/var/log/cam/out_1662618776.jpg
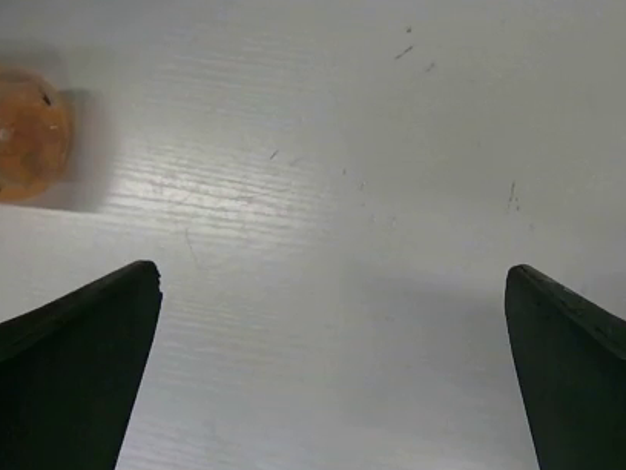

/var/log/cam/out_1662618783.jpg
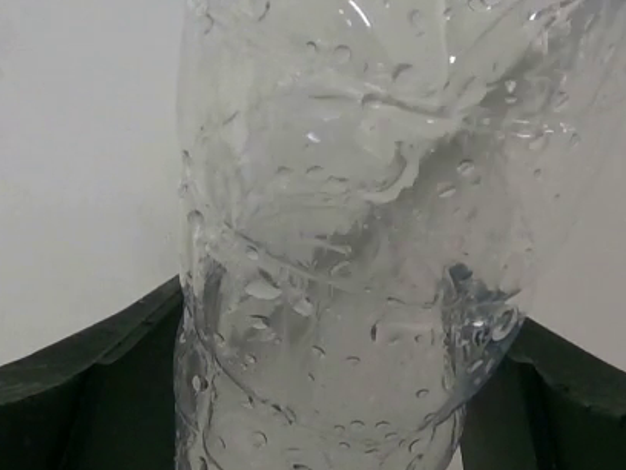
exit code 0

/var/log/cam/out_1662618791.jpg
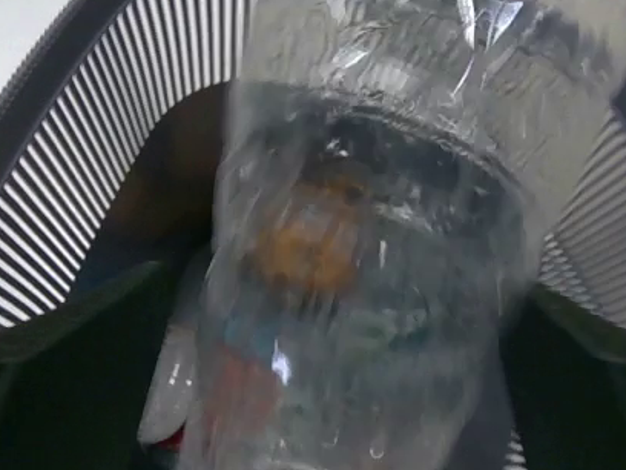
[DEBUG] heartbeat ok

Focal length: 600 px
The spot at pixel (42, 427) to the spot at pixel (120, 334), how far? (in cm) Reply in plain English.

3.0 centimetres or so.

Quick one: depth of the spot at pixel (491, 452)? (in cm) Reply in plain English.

Somewhere near 28.0 centimetres.

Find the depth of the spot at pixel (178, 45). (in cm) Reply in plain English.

The spot at pixel (178, 45) sits about 27.4 centimetres away.

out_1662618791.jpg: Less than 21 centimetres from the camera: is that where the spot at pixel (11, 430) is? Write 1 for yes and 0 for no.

1

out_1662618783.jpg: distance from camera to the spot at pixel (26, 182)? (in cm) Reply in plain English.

Roughly 35.2 centimetres from the viewpoint.

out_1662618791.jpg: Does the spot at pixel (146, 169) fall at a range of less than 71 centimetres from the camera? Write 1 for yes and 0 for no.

1

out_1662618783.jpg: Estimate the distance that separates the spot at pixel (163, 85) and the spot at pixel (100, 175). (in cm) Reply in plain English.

approx 6.6 centimetres

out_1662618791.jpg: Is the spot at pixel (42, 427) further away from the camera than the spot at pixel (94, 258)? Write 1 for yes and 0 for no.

0

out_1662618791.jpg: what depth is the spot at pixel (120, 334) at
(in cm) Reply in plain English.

Somewhere near 12.2 centimetres.

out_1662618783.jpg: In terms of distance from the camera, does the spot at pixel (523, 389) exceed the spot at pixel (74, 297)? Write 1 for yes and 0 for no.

0

